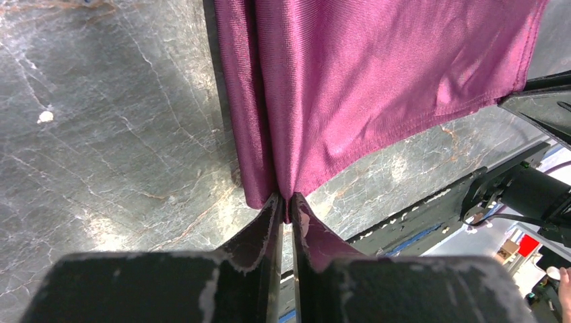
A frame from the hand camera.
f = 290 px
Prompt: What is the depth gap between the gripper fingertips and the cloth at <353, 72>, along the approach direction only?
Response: About 0.053 meters.

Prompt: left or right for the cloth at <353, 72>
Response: My answer: right.

